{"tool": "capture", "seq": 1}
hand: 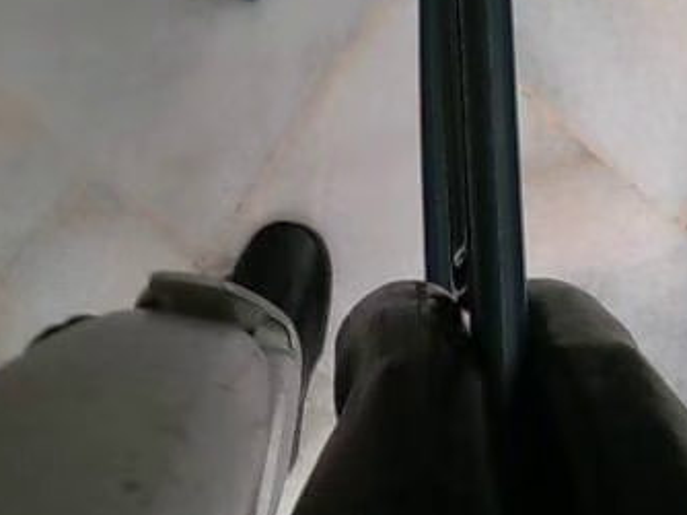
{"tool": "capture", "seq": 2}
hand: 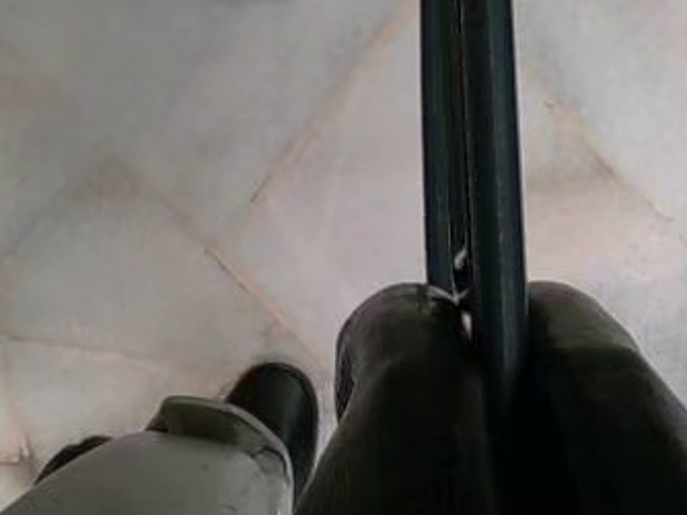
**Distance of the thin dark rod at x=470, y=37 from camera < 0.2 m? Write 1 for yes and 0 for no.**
1

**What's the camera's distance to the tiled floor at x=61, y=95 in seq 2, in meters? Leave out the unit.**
0.621

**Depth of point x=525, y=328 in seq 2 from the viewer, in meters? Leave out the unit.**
0.078

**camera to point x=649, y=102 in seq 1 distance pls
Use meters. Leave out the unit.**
0.612

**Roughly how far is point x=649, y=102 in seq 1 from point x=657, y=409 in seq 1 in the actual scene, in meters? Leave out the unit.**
0.593

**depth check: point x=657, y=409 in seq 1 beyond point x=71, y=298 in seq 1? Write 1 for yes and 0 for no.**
0

